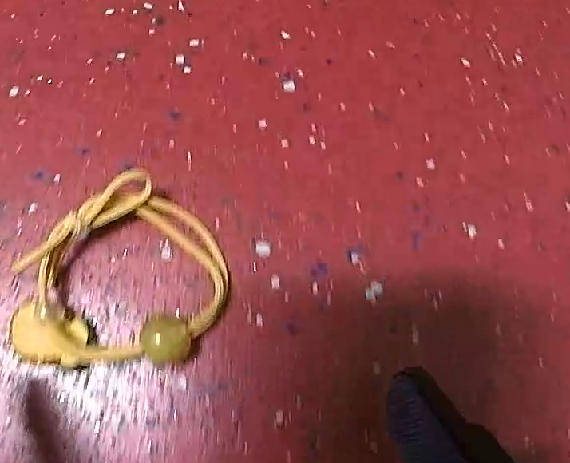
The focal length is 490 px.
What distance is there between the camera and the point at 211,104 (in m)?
0.15

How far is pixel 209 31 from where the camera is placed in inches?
6.23

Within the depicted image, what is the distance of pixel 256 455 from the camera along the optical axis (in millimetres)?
122

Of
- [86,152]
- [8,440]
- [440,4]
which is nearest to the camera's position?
[8,440]

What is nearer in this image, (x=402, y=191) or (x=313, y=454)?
(x=313, y=454)

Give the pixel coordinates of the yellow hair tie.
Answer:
(124, 275)

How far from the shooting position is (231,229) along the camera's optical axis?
13.9 centimetres

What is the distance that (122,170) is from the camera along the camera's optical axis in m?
0.14

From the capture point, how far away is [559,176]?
0.16 metres

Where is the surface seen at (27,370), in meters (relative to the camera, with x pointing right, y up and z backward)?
(-0.071, -0.040, -0.120)

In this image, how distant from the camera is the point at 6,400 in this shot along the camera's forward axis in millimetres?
117

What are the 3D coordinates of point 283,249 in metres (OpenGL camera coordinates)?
(-0.001, -0.005, -0.139)

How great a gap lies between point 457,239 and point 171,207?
0.284 feet

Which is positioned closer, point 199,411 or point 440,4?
point 199,411

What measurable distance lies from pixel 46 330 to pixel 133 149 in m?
0.06

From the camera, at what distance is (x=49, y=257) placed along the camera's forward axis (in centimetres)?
12.0

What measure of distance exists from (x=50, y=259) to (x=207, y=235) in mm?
44

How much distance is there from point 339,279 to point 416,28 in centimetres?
9.9
